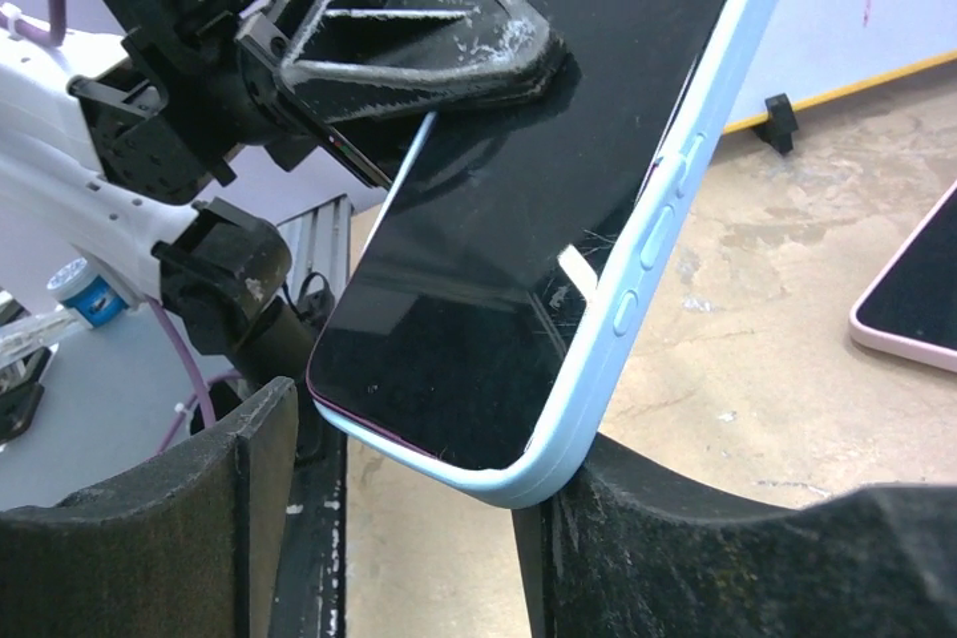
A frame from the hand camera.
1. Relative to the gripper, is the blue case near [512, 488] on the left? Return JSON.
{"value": false}
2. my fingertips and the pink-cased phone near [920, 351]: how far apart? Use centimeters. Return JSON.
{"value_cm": 27.1}
